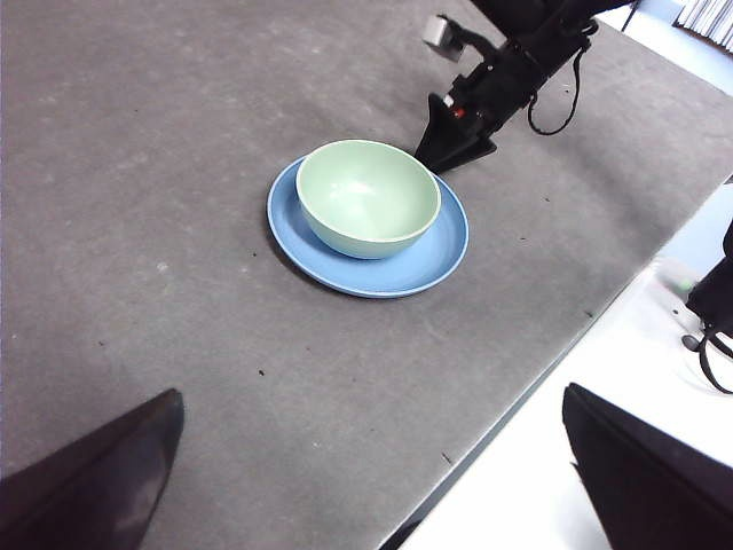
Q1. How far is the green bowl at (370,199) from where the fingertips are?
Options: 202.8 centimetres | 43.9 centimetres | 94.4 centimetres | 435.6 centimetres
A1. 43.9 centimetres

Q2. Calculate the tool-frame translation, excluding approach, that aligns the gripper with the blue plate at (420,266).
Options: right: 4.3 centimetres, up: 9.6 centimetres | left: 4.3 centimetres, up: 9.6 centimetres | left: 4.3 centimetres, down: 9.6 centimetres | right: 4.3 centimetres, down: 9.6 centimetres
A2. right: 4.3 centimetres, down: 9.6 centimetres

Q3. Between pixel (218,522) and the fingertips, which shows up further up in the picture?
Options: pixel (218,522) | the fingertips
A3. the fingertips

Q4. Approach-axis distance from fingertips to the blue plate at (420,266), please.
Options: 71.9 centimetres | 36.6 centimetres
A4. 36.6 centimetres

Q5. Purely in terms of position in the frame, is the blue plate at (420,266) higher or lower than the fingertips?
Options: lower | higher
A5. higher

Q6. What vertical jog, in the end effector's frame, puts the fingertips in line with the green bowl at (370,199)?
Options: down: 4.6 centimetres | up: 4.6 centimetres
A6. down: 4.6 centimetres

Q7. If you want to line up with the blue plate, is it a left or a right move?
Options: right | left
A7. right

